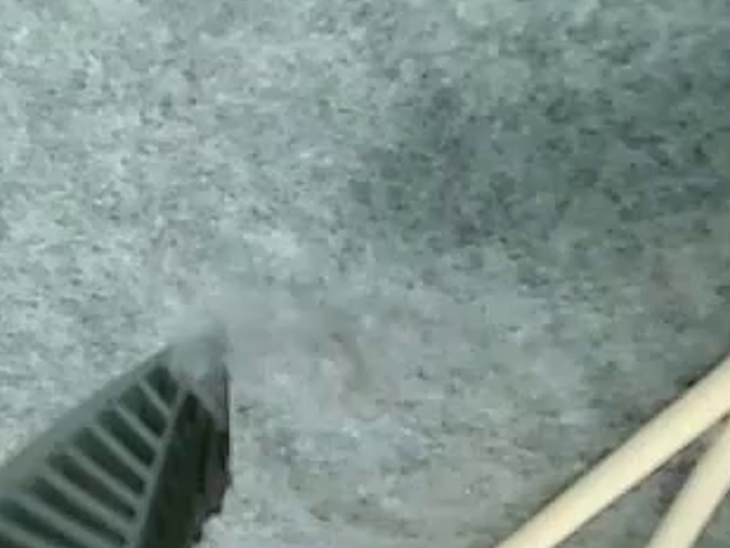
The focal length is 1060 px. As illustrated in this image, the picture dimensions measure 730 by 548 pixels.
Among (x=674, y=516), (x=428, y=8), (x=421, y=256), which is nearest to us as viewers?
(x=428, y=8)

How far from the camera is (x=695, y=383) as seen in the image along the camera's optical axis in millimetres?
159

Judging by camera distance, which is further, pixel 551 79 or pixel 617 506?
pixel 617 506

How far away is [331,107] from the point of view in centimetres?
13.2

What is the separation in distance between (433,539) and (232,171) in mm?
84

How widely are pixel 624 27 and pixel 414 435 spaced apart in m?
0.08

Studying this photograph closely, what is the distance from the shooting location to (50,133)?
13.7 cm

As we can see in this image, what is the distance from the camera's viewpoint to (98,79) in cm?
13.1

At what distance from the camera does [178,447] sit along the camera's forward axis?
0.360 ft

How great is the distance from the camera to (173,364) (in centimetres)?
12.1

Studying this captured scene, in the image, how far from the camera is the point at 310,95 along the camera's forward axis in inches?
5.13

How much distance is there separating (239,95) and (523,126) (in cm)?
3.5

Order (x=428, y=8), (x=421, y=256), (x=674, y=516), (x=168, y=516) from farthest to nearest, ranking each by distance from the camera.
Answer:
1. (x=674, y=516)
2. (x=421, y=256)
3. (x=428, y=8)
4. (x=168, y=516)

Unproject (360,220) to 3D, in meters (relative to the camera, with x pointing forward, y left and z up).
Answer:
(0.143, 0.001, 0.007)

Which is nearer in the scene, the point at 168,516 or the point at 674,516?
the point at 168,516

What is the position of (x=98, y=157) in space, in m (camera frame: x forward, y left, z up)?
(0.139, 0.035, 0.015)

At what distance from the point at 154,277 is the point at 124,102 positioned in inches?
1.18

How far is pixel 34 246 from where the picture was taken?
0.15 meters

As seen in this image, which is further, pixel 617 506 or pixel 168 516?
pixel 617 506

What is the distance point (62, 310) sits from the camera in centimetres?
15.9

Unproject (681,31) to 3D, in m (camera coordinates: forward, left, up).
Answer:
(0.121, -0.036, 0.027)

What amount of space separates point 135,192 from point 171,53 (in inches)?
0.91

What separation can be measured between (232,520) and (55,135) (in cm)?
8.4
